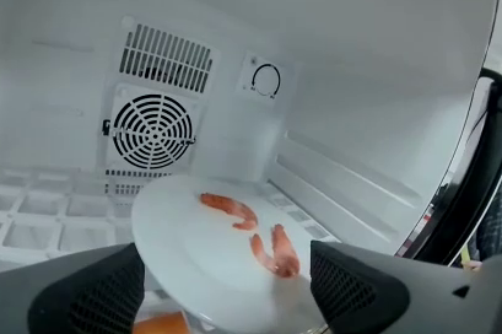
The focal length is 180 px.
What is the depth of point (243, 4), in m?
0.129
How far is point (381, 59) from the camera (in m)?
0.119
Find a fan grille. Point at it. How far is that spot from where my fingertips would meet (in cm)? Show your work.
Where the fingertips would meet: at (241, 236), depth ≈ 11.0 cm
Fan grille: at (151, 129), depth ≈ 17.1 cm
Ahead = object depth − fingertip depth = 17.1 − 11.0 = 6.1 cm
Right of the fingertips ≈ -8.3 cm
Down from the fingertips ≈ -7.5 cm
Total distance = √(ahead² + right² + down²) = √(6.1² + (-8.3)² + (-7.5)²) = 12.7 cm
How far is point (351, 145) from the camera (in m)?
0.180
